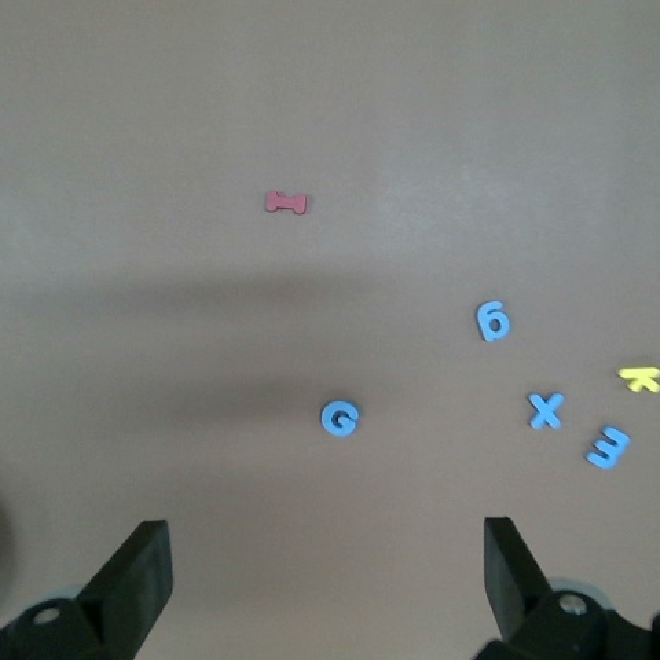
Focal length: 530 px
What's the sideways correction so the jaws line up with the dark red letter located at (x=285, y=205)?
5.2 centimetres to the left
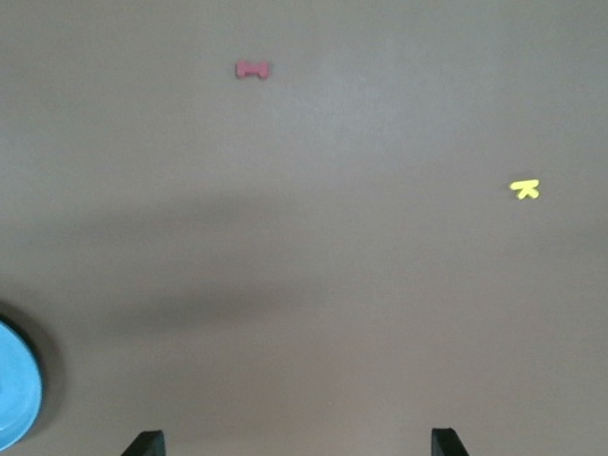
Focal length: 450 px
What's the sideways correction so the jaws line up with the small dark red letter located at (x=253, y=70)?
6.6 centimetres to the left
